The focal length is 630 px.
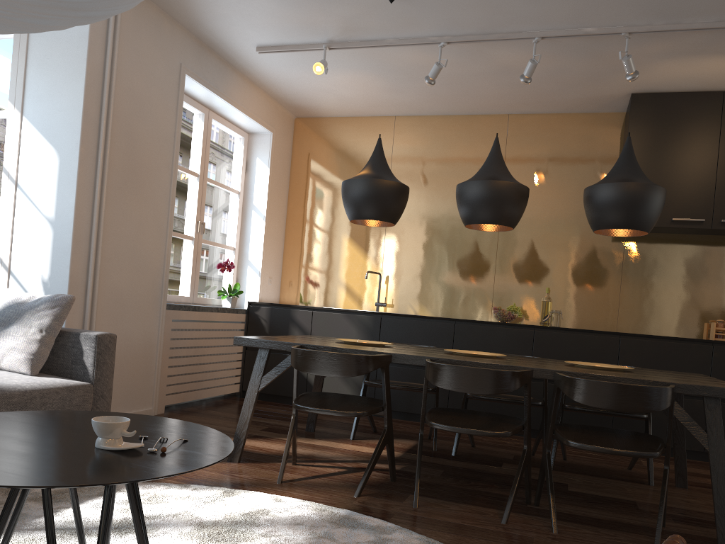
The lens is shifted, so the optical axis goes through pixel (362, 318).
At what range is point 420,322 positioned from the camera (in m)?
5.20

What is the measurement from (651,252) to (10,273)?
15.9 feet

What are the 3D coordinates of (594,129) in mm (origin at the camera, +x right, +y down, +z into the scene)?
(2028, -1654, 5477)

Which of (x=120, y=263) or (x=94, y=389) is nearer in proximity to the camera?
(x=94, y=389)

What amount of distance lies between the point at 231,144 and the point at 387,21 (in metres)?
52.1

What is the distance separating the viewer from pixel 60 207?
3.70 meters

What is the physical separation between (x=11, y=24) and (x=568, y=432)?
8.41ft

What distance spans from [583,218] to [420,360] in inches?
122

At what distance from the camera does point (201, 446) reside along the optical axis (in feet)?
5.46

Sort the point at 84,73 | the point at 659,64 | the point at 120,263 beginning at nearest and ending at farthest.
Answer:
the point at 84,73, the point at 120,263, the point at 659,64

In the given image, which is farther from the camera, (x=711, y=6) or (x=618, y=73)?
(x=618, y=73)

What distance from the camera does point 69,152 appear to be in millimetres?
3687

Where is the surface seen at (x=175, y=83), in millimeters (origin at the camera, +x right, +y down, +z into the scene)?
(-1331, -1683, 4469)

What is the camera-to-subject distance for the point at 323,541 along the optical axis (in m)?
2.32

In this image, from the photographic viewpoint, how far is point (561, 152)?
18.2 ft

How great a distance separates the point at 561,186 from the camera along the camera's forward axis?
5.55 metres

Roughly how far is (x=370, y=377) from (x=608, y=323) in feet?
6.93

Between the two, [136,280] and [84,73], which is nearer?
[84,73]

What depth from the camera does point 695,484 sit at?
3798 mm

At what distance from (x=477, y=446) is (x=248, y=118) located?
11.2ft

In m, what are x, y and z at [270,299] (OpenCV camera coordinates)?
(-0.91, -0.19, 6.19)

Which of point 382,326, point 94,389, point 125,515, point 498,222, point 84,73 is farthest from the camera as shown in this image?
point 382,326

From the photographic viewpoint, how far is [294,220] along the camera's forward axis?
20.8 feet
